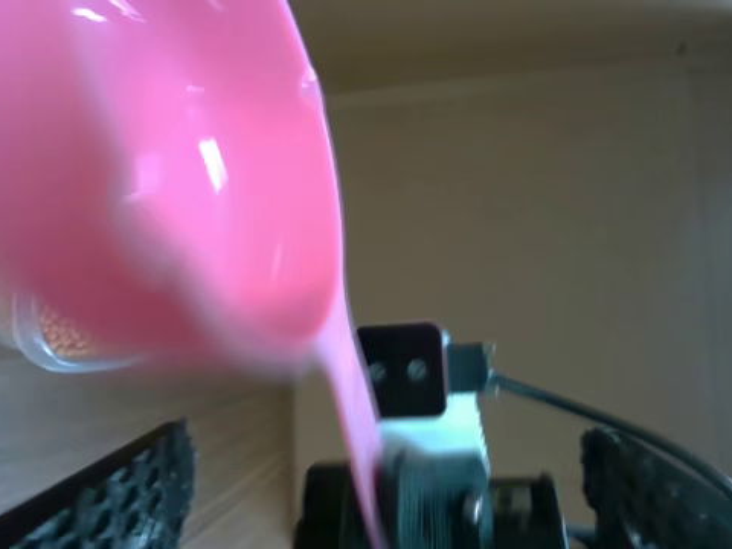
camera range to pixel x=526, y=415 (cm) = 74.9
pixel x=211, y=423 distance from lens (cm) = 64.2
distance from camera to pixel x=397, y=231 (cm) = 78.1
